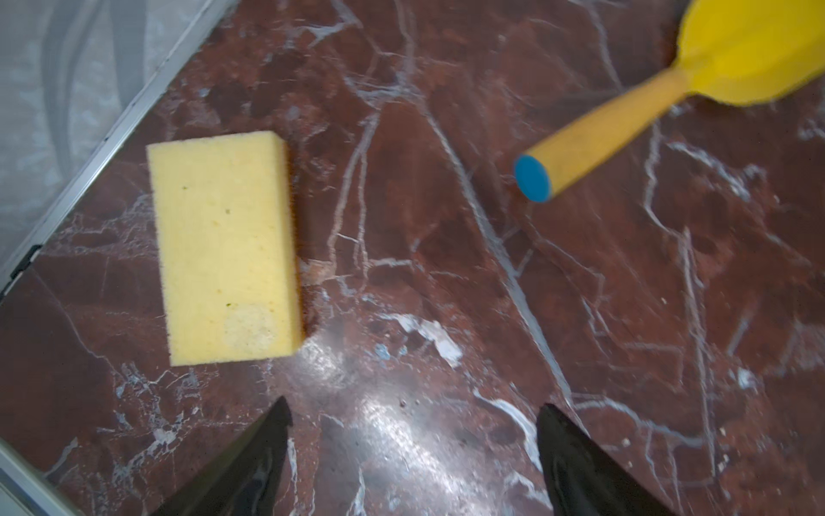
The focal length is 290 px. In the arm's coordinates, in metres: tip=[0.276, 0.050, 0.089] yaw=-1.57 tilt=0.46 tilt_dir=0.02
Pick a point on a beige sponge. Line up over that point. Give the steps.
Beige sponge: pixel (228, 250)
Where the gripper would land: (409, 344)
Gap right in the picture ≈ -0.099 m
Gap up in the picture ≈ 0.054 m
Picture right, in the arm's axes = (cos(yaw), sin(yaw)) = (cos(-1.57), sin(-1.57)) = (0.001, -1.000)
Picture up, in the arm's axes = (-sin(yaw), cos(yaw)) = (1.000, 0.001)
Move = gap right × picture right + gap up × picture up = -0.099 × (0.001, -1.000) + 0.054 × (1.000, 0.001) = (0.054, 0.099) m
New position = tip + move = (0.276, 0.050) + (0.054, 0.099) = (0.330, 0.149) m
Distance to move = √(0.054² + 0.099²) = 0.113 m
Lined up before moving (within 0.02 m)? 0.113 ≥ 0.02, so no
